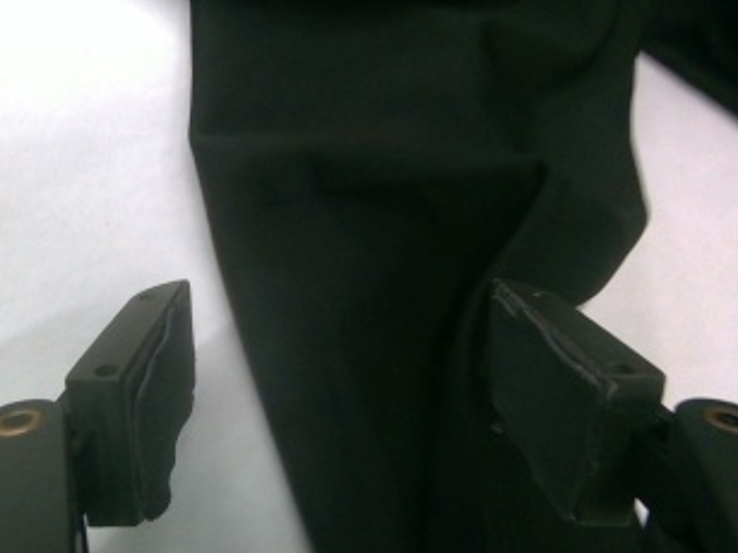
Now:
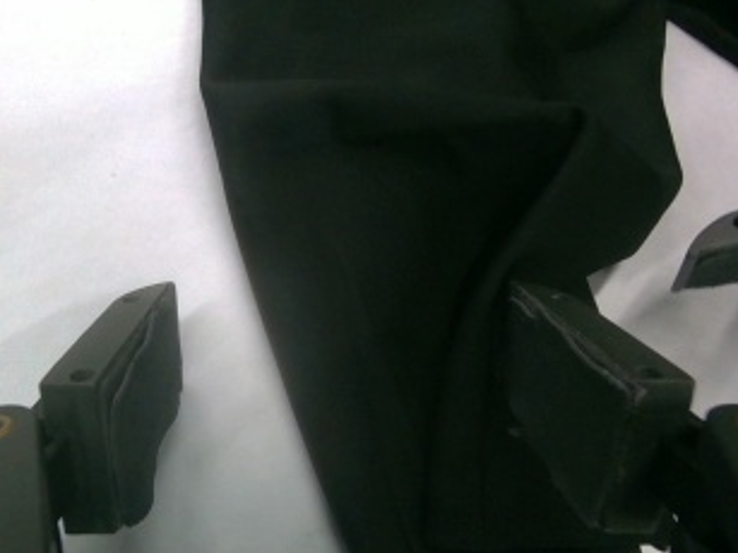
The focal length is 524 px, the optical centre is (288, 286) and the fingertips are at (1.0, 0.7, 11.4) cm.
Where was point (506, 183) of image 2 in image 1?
[478, 229]
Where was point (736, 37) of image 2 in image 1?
[707, 71]
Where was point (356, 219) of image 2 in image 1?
[337, 262]
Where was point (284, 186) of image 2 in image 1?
[269, 231]
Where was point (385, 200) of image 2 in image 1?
[365, 243]
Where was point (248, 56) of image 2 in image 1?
[235, 107]
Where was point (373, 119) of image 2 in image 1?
[353, 167]
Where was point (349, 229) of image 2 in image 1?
[331, 271]
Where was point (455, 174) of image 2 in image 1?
[431, 219]
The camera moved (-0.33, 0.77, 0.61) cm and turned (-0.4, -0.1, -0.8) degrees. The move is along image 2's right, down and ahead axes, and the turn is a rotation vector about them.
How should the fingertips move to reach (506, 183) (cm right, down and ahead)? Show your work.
In image 1: (478, 229)
Lens distortion: small
Corrected for the turn = (478, 229) rotated by (0.4, 0.1, 0.8) degrees = (480, 228)
Shift in y = 228 - 183 = 45 px
Pixels from centre = 228 - 286 = -58 px
Depth = (focal length * move down - pixels from centre * move ahead) / shift = (524 * 0.77 - (-58) * 0.61) / 45 = (403.48 - (-35.38)) / 45 = 438.86 / 45 = 9.8 cm
Right of the camera = (x - centre x) * depth / focal length = (506 - 288) * 9.8 / 524 = 4.1 cm
Down from the camera = (y - centre y) * depth / focal length = (183 - 286) * 9.8 / 524 = -1.9 cm
From the fingertips = (right, down, depth) - fingertips = (4.1, -1.9, 9.8) - (1.0, 0.7, 11.4) = (3.1, -2.6, -1.6) cm
Would closing now pinch that exact spot? no
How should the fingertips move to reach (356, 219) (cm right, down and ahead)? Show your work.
In image 1: (337, 262)
Lens distortion: small
Corrected for the turn = (337, 262) rotated by (0.4, 0.1, 0.8) degrees = (338, 259)
Shift in y = 259 - 219 = 40 px
Pixels from centre = 259 - 286 = -27 px
Depth = (focal length * move down - pixels from centre * move ahead) / shift = (524 * 0.77 - (-27) * 0.61) / 40 = (403.48 - (-16.47)) / 40 = 419.95 / 40 = 10.5 cm
Right of the camera = (x - centre x) * depth / focal length = (356 - 288) * 10.5 / 524 = 1.4 cm
Down from the camera = (y - centre y) * depth / focal length = (219 - 286) * 10.5 / 524 = -1.3 cm
From the fingertips = (right, down, depth) - fingertips = (1.4, -1.3, 10.5) - (1.0, 0.7, 11.4) = (0.4, -2.0, -0.9) cm
Would closing now pinch that exact spot? no
